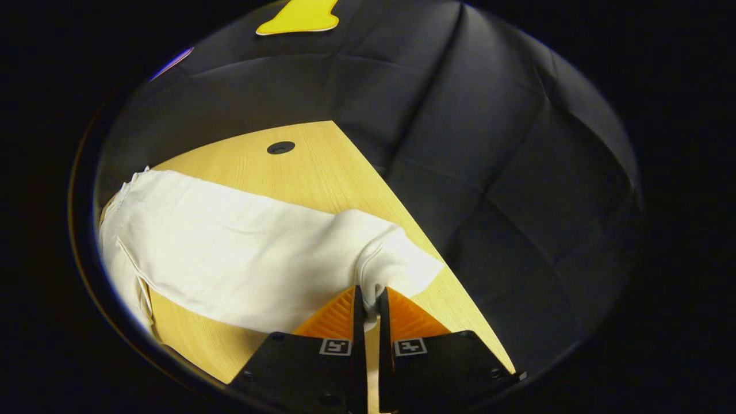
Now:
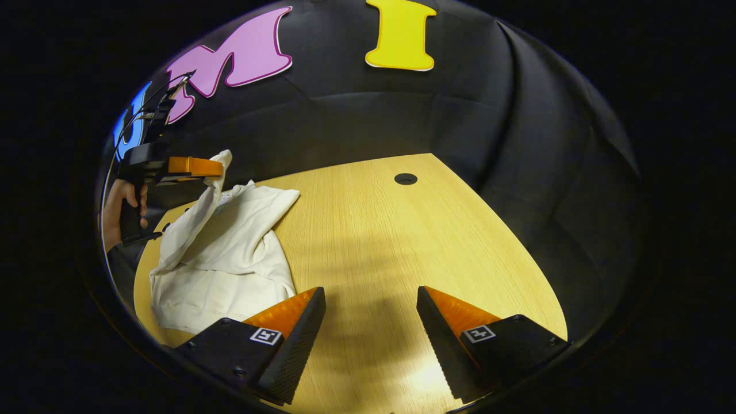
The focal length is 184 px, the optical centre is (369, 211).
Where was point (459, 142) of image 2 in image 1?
[368, 108]
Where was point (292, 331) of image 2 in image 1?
on the gripper
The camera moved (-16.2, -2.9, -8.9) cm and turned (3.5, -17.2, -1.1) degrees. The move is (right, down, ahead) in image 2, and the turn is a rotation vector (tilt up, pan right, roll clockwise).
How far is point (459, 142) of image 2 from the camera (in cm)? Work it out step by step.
In image 1: (368, 108)
Lens distortion: too large to triangulate
Depth by eye ≈ 50.3 cm
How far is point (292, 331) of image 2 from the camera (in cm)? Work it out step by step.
In image 1: it moves with the camera, so can't triangulate
Depth by eye ≈ 7.7 cm
